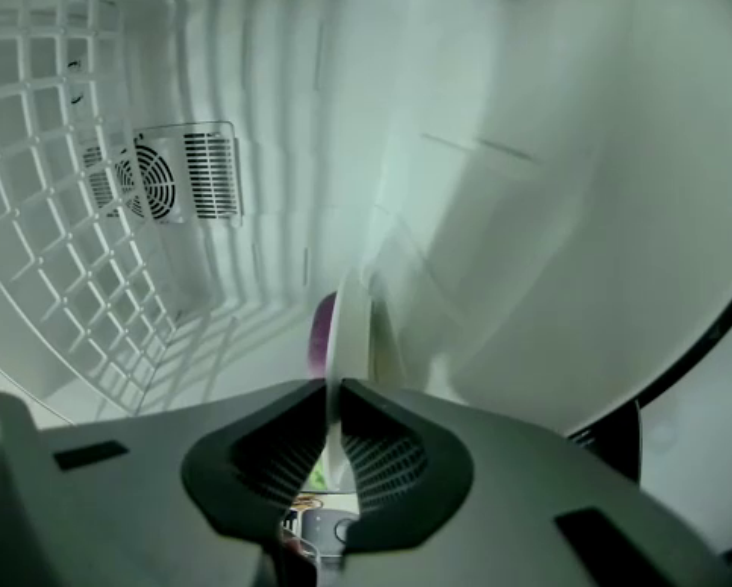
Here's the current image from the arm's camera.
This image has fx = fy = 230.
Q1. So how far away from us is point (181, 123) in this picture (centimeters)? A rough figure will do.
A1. 13

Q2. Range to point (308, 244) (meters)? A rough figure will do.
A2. 0.24

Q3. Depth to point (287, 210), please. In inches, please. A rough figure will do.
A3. 8

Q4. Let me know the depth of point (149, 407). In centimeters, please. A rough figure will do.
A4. 17

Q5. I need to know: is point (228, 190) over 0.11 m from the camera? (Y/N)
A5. Y

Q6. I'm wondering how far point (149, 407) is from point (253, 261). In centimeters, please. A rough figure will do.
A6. 20

